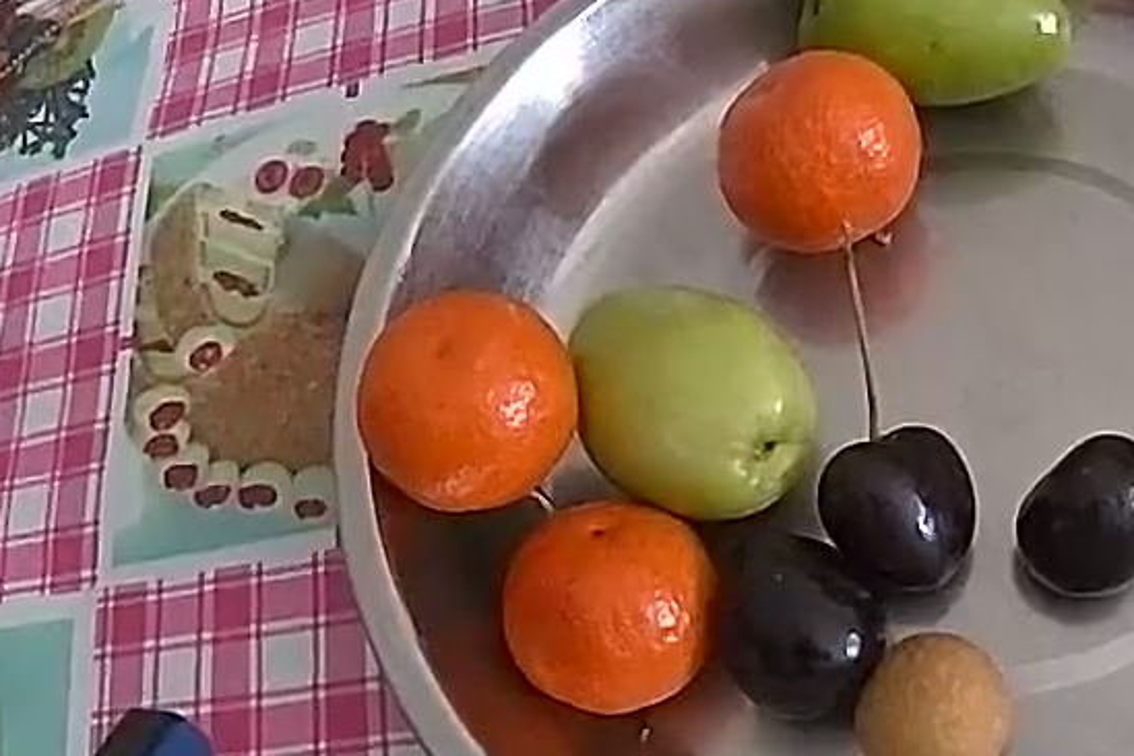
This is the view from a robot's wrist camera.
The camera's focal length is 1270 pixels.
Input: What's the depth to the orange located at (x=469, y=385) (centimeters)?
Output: 20.2 cm
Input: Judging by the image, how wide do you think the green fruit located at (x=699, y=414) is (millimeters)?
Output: 40 mm
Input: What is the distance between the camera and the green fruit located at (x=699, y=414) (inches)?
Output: 8.2 in
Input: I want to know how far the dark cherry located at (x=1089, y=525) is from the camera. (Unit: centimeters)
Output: 20.3 cm
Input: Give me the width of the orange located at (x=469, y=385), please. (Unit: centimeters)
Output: 3.6 cm
